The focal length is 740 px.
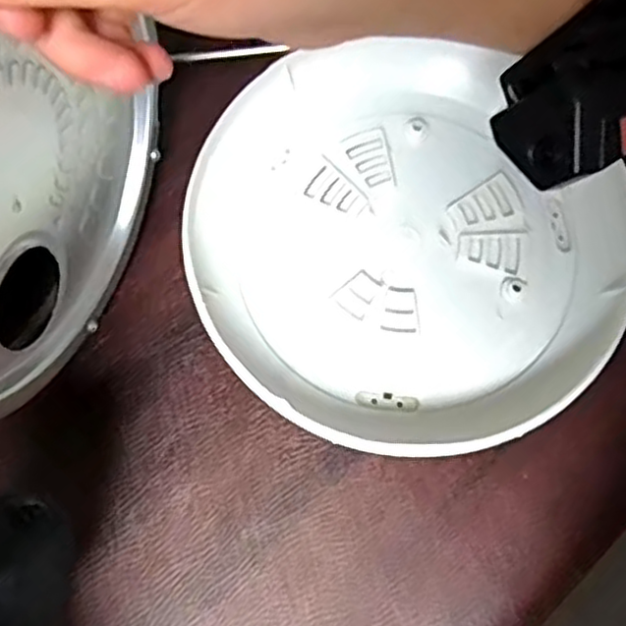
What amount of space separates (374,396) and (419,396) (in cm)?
2.0

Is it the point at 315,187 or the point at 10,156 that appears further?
the point at 315,187

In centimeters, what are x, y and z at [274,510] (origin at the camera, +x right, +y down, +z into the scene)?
(-1.7, 8.9, 33.8)

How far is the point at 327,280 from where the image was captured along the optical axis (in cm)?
35.0

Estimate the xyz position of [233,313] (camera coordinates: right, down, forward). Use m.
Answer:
(-0.037, 0.000, 0.345)

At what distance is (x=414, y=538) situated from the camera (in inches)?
13.11

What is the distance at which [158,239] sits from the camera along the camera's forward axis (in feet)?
1.184

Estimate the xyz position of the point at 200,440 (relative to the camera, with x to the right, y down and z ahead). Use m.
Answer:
(-0.052, 0.059, 0.346)

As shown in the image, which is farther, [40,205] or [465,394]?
[465,394]

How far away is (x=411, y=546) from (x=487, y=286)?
0.407ft

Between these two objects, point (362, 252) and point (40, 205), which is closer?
point (40, 205)

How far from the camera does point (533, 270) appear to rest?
350 mm

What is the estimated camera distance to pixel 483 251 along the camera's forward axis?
13.89 inches

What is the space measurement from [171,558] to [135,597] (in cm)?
2.2

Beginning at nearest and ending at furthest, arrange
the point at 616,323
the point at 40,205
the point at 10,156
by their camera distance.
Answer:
the point at 10,156
the point at 40,205
the point at 616,323

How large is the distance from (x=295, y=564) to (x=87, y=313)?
0.472ft

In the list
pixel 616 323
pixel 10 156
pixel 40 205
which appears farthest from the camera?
pixel 616 323

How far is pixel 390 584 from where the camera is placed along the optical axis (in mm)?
329

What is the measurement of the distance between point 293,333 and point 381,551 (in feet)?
0.346

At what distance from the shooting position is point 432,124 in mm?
369

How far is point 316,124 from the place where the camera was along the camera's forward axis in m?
0.377

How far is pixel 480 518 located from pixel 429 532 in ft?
0.076

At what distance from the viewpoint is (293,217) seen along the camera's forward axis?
0.360 meters
